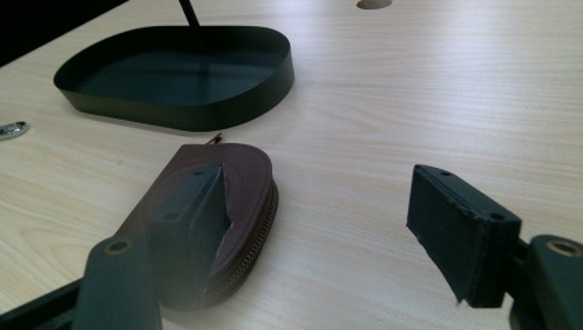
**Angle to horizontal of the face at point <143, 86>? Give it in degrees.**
~1 degree

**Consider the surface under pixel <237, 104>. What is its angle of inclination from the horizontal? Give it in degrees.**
~90 degrees

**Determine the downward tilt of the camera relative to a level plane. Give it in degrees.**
~46 degrees

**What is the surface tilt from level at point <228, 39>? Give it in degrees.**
~80 degrees

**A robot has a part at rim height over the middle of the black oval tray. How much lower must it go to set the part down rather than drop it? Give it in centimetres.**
~2.7 cm

